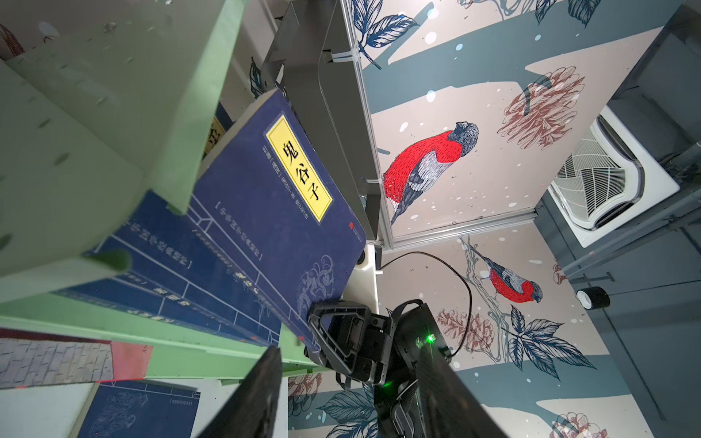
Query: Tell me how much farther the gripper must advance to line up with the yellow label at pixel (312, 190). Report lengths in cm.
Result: Something like 13.2 centimeters.
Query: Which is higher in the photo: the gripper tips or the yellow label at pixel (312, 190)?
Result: The yellow label at pixel (312, 190) is higher in the photo.
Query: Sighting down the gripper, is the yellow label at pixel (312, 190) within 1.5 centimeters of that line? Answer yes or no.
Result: No
